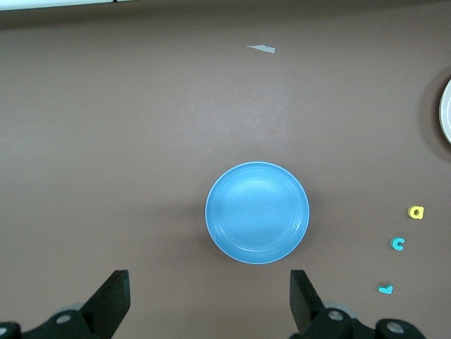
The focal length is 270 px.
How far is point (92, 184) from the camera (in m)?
0.555
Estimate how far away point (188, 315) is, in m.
0.566
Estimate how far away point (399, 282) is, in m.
0.545
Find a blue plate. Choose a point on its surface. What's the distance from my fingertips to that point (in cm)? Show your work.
Where the fingertips would meet: at (210, 276), depth: about 16.4 cm
Blue plate: at (257, 210), depth: about 53.9 cm
Ahead = object depth - fingertip depth = 53.9 - 16.4 = 37.5 cm
Right of the fingertips: about 6.9 cm
Down from the fingertips: about 1.1 cm
Total distance = sqrt(ahead^2 + right^2 + down^2) = sqrt(37.5^2 + 6.9^2 + 1.1^2) = 38.1 cm
